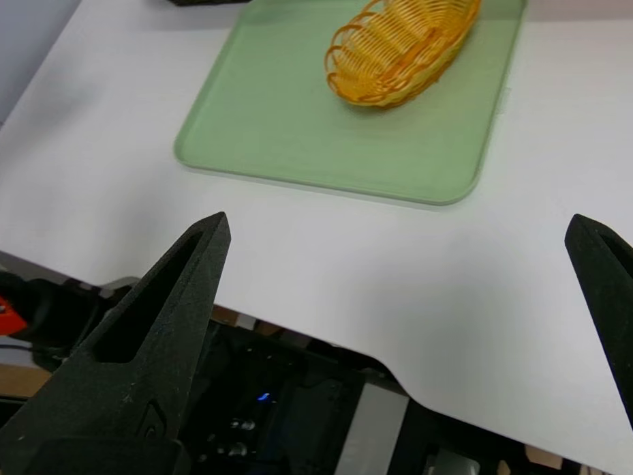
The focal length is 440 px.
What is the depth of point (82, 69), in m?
0.709
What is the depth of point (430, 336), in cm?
36.4
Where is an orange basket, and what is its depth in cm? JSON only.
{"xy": [395, 48], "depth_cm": 46.9}
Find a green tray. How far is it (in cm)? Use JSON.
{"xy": [270, 128], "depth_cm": 51.2}
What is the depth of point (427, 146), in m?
0.431
